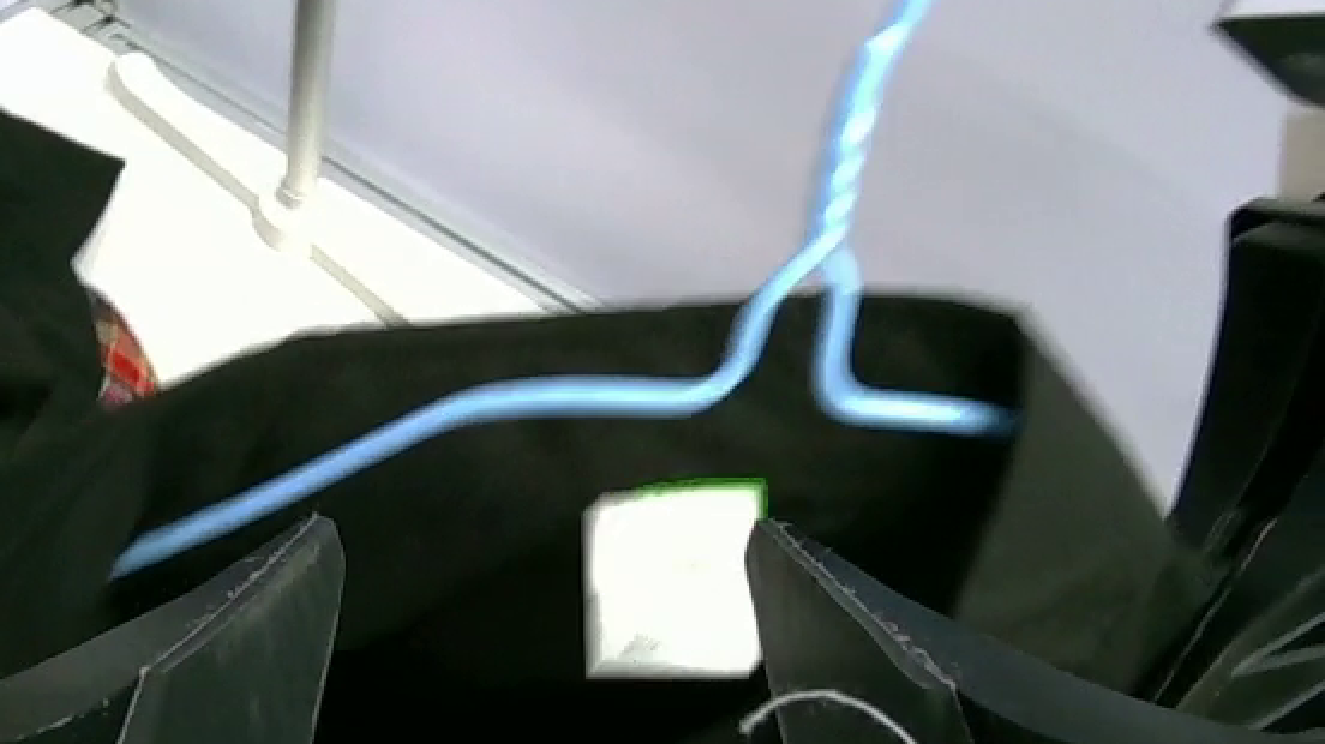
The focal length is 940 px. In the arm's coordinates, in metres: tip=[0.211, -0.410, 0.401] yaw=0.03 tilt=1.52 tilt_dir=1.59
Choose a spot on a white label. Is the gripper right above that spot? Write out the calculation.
White label: at (670, 610)
Going straight down, the gripper lands at: (478, 661)
Error right in the image ≈ 0.031 m
Error up in the image ≈ 0.005 m
Image right, in the arm's axes = (cos(yaw), sin(yaw)) = (cos(0.03), sin(0.03)) = (1.000, 0.030)
Image up, in the arm's axes = (-sin(yaw), cos(yaw)) = (-0.030, 1.000)
Move = error right × image right + error up × image up = 0.031 × (1.000, 0.030) + 0.005 × (-0.030, 1.000) = (0.031, 0.006) m
Goal = tip + move = (0.211, -0.410) + (0.031, 0.006) = (0.242, -0.404) m
Length of the move = √(0.031² + 0.006²) = 0.032 m
Lined up (within 0.02 m)? 0.032 ≥ 0.02, so no
